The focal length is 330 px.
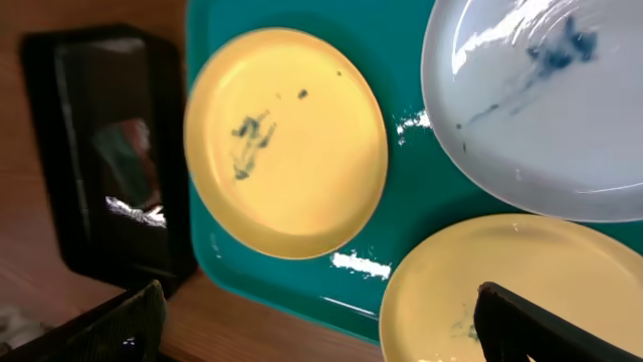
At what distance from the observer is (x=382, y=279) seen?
27.9 cm

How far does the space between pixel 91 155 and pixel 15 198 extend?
0.23 meters

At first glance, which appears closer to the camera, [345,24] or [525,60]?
[525,60]

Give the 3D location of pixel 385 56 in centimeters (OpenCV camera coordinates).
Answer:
(4.9, -8.9, 23.6)

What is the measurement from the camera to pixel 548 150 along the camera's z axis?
0.676 ft

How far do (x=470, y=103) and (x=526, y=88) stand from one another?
0.03 m

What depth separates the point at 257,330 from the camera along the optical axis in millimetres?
352

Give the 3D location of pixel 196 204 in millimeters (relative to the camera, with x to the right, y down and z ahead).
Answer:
(-123, 25, 328)

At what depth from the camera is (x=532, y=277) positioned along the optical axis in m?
0.23

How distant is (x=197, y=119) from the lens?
296 mm

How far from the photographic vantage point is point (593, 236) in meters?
0.20

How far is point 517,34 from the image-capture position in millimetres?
195

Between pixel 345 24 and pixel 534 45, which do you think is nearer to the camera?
pixel 534 45

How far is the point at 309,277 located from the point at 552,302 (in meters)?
0.19

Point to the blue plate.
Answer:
(544, 111)

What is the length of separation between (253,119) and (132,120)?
0.501ft

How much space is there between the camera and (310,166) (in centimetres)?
27.8

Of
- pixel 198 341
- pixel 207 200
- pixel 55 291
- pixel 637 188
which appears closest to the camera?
pixel 637 188
